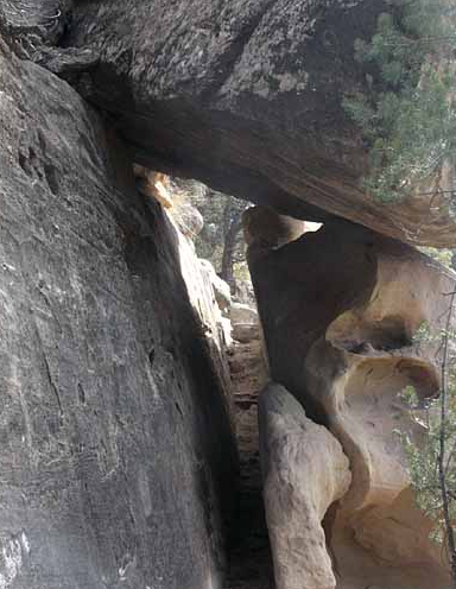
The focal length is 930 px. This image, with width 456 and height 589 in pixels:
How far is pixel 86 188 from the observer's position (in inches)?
275

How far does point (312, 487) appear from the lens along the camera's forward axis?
26.7 feet

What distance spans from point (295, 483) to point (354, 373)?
5.41 feet

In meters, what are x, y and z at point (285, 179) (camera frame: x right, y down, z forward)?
(0.51, -1.01, 8.20)

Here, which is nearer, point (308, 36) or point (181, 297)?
point (308, 36)

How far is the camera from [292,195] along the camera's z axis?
344 inches

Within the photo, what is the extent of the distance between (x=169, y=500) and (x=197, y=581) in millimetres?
765

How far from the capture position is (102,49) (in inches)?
311

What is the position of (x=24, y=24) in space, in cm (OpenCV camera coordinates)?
(-165, -219, 752)

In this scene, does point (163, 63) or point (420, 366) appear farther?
point (420, 366)

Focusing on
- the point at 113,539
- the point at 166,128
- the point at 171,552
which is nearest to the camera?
the point at 113,539

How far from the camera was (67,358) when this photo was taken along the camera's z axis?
5709mm

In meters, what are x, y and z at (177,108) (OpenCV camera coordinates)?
(-0.41, -1.51, 7.55)

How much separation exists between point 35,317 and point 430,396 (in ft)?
16.7

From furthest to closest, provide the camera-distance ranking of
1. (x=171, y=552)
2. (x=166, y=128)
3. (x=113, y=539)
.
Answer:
(x=166, y=128), (x=171, y=552), (x=113, y=539)

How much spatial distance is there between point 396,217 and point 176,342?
231 centimetres

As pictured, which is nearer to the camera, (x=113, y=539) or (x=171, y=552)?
(x=113, y=539)

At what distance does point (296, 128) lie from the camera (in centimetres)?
705

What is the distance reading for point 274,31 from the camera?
6975 millimetres

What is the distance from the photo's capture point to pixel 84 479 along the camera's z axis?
555 cm

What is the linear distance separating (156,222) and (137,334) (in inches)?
89.5

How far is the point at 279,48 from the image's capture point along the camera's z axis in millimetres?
6920

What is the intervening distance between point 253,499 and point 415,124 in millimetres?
5798
